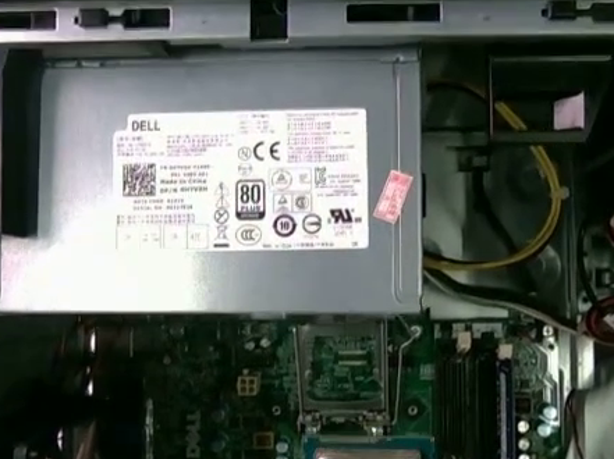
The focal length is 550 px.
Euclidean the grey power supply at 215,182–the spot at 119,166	3 cm
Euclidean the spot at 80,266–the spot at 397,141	10 cm
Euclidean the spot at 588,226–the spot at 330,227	20 cm
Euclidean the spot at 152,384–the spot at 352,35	22 cm
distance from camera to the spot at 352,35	16 cm
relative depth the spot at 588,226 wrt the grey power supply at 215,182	13 cm
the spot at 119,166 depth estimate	17 cm
